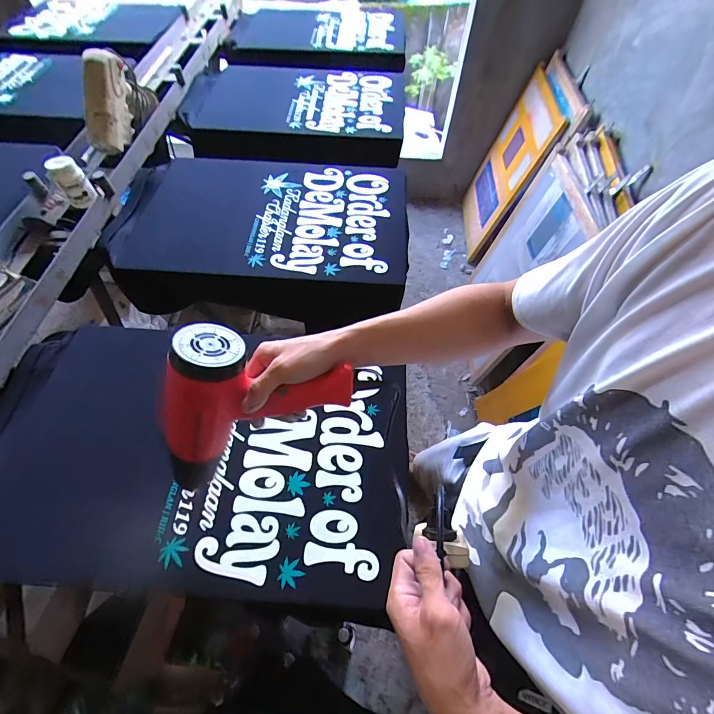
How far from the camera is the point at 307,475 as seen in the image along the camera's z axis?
1.793 ft

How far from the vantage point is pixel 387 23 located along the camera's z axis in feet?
4.880

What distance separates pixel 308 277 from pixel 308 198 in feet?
0.825

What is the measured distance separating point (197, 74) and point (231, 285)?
0.948 metres

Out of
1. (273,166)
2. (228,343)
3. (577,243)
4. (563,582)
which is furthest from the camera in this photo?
(577,243)

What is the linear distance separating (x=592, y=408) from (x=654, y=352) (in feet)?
0.223

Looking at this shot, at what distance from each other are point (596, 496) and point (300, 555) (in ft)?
1.241

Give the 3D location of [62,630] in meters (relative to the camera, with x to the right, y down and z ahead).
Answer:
(-0.615, 0.571, 0.749)

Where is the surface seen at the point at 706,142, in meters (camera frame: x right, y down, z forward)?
(0.878, -0.538, 0.900)

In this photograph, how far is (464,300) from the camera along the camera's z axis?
1.375 feet

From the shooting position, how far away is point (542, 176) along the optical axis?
4.444 ft

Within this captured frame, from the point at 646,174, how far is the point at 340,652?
1774mm

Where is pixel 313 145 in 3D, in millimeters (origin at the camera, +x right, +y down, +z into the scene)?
(-129, -634, 1077)

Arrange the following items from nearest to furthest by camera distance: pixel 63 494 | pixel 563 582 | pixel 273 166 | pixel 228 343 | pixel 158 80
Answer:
pixel 563 582, pixel 228 343, pixel 63 494, pixel 273 166, pixel 158 80

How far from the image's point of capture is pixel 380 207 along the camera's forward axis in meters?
0.860

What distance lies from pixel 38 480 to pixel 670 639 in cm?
88.9

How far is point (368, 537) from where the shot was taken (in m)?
0.507

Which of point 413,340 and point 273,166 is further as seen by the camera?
point 273,166

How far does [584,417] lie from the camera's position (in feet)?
0.942

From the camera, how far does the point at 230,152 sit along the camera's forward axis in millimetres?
1106

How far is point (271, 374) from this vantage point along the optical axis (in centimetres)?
36.5

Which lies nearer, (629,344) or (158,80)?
(629,344)

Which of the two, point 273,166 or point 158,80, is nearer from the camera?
point 273,166
